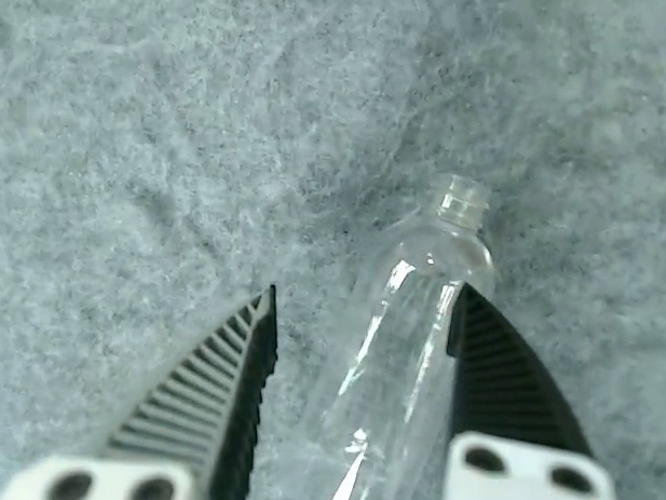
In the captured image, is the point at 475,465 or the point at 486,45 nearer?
the point at 475,465

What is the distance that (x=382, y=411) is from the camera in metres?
0.17

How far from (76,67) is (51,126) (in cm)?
2.2

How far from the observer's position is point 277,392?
0.557 ft

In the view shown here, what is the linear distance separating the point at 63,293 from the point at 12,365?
1.28 inches

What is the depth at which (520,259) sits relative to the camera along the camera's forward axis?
16.6cm

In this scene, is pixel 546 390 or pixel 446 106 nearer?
pixel 546 390

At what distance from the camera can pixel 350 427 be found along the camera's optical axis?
17.0cm

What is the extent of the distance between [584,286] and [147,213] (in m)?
0.15

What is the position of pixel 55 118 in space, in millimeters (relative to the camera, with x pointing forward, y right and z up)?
(170, -97, 46)

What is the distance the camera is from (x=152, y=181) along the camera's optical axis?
16.9cm

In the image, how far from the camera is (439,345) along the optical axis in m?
0.17

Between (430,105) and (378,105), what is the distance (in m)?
0.02

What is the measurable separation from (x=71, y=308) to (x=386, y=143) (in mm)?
125

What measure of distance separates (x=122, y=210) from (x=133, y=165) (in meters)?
0.02

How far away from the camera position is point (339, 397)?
0.17m

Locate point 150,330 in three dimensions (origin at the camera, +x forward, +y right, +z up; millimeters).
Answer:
(171, -64, -28)

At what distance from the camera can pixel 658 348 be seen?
16.6cm

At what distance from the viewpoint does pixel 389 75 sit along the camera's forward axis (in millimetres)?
166

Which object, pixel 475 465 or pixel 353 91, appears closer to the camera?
pixel 475 465

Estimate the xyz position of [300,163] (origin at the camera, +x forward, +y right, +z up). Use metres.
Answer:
(0.167, -0.011, 0.030)
